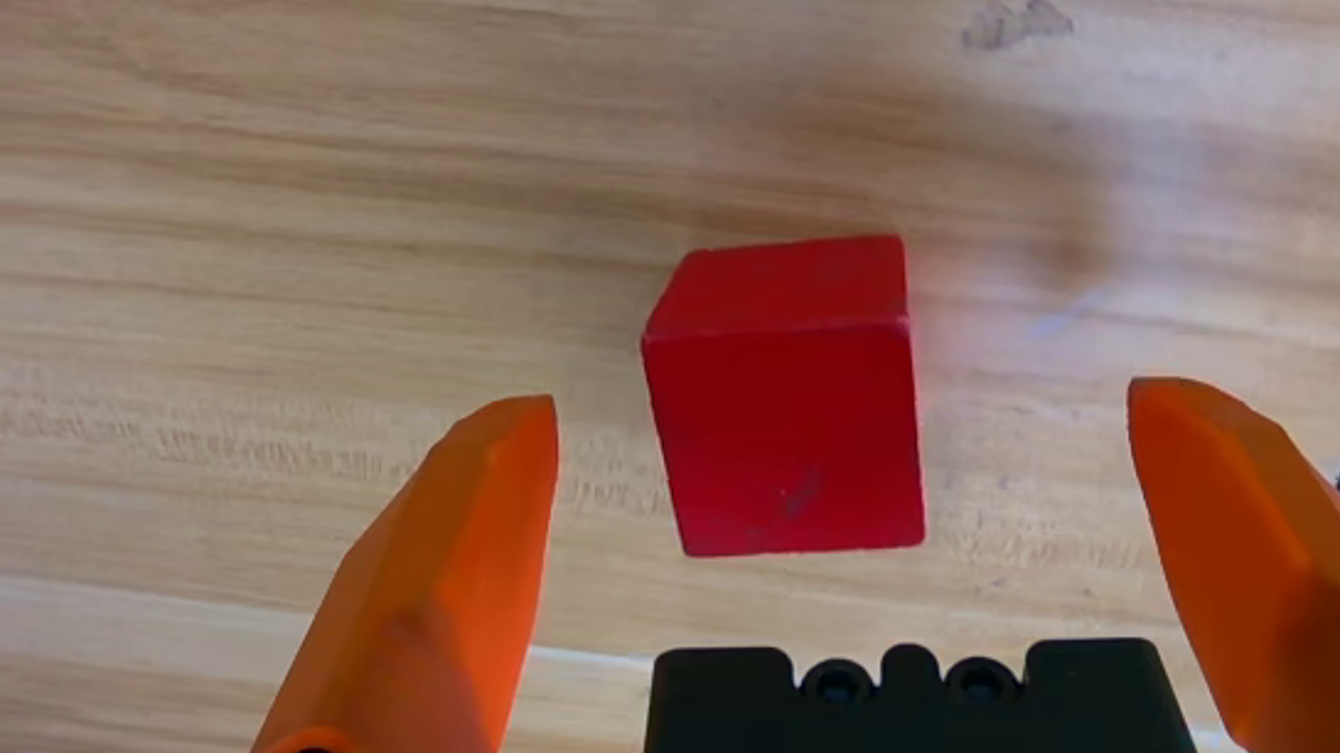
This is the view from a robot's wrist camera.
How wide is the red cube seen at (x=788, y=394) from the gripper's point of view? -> 40 mm.
